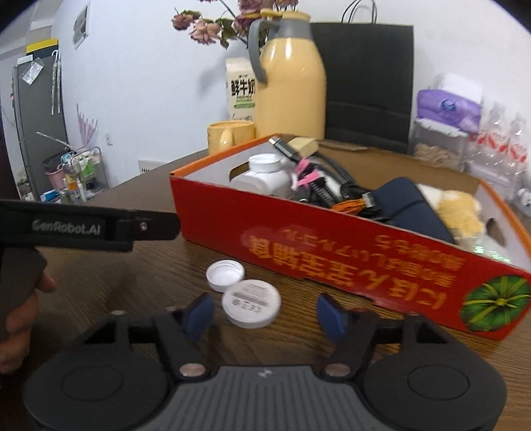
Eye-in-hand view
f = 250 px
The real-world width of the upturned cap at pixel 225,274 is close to 31 millimetres.
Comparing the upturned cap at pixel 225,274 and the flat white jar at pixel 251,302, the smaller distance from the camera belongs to the flat white jar.
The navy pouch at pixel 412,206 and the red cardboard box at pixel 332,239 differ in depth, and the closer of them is the red cardboard box.
